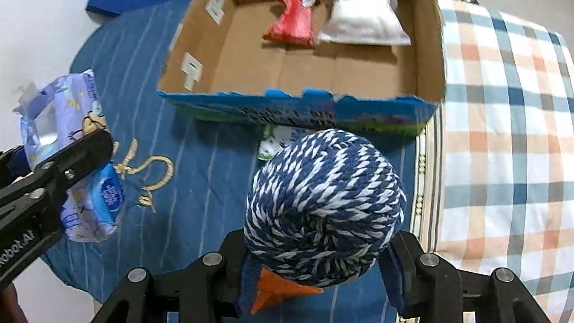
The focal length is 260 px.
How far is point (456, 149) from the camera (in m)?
0.354
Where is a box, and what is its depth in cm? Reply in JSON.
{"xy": [429, 22], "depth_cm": 30.7}
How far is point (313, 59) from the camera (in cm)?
40.9
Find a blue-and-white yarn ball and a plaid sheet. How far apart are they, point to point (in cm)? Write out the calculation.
Blue-and-white yarn ball: pixel (326, 202), depth ≈ 7.6 cm
Plaid sheet: pixel (510, 116), depth ≈ 35.2 cm
Gap across the image ≈ 31.1 cm
Depth gap = 35.2 - 7.6 = 27.6 cm
Total distance = sqrt(gap across the image^2 + depth gap^2) = sqrt(31.1^2 + 27.6^2) = 41.6 cm
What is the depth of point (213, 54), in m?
0.423
